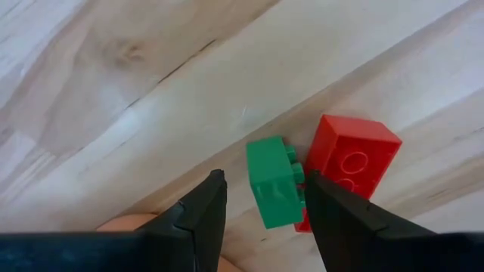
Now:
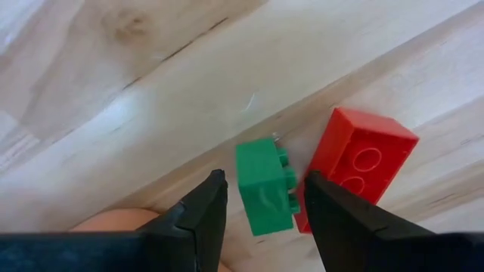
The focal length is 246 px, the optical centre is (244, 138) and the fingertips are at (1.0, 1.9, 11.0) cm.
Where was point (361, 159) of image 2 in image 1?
[348, 162]
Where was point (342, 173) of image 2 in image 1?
[332, 176]
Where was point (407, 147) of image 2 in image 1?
[392, 150]
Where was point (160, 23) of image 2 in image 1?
[156, 49]
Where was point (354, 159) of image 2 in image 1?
[342, 162]
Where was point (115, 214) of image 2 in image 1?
[126, 219]
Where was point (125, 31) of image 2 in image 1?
[123, 58]
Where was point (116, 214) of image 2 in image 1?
[127, 219]
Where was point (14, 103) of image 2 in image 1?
[32, 126]
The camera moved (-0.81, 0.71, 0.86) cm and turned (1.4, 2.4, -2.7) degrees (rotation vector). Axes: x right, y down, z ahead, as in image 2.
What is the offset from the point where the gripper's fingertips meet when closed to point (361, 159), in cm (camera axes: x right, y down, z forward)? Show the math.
Match in image 1: (348, 162)
Lens distortion: small
With the camera's turn undone = (348, 162) rotated by (-1.4, -2.4, 2.7) degrees = (335, 172)
Parallax in x = 335 - 361 = -26 px
Pixels from centre = 335 - 244 = 91 px
Depth = (focal length · move right - pixels from centre · move ahead) / parallax = (246 · (-0.81) - 91 · 0.86) / (-26) = (-199.26 - 78.26) / (-26) = -277.52 / (-26) = 10.7 cm
Right of the camera = (x - centre x) · depth / focal length = (361 - 244) · 10.7 / 246 = 5.1 cm
Down from the camera = (y - centre y) · depth / focal length = (159 - 138) · 10.7 / 246 = 0.9 cm
Offset = (right, down, depth) - fingertips = (5.1, 0.9, 10.7) - (1.0, 1.9, 11.0) = (4.1, -1.0, -0.3) cm
Between the fingers? maybe
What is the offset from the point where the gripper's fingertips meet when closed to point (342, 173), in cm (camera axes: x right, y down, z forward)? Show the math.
Match in image 1: (332, 176)
Lens distortion: small
With the camera's turn undone = (332, 176) rotated by (-1.4, -2.4, 2.7) degrees = (319, 185)
Parallax in x = 319 - 342 = -23 px
Pixels from centre = 319 - 244 = 75 px
Depth = (focal length · move right - pixels from centre · move ahead) / parallax = (246 · (-0.81) - 75 · 0.86) / (-23) = (-199.26 - 64.5) / (-23) = -263.76 / (-23) = 11.5 cm
Right of the camera = (x - centre x) · depth / focal length = (342 - 244) · 11.5 / 246 = 4.6 cm
Down from the camera = (y - centre y) · depth / focal length = (173 - 138) · 11.5 / 246 = 1.6 cm
Offset = (right, down, depth) - fingertips = (4.6, 1.6, 11.5) - (1.0, 1.9, 11.0) = (3.6, -0.3, 0.5) cm
Between the fingers? maybe
